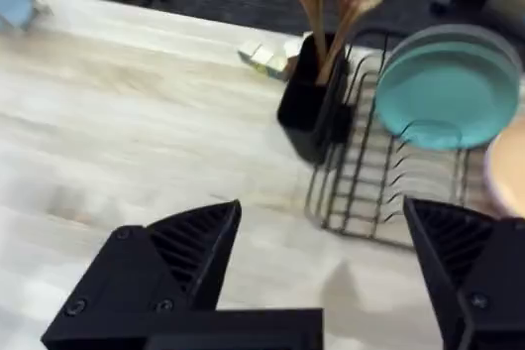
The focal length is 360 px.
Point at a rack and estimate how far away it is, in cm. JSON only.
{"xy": [375, 170], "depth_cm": 53.8}
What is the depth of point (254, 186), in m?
0.544
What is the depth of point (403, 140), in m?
0.552
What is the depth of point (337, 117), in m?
0.521
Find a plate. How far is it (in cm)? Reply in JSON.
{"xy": [448, 88], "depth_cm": 47.3}
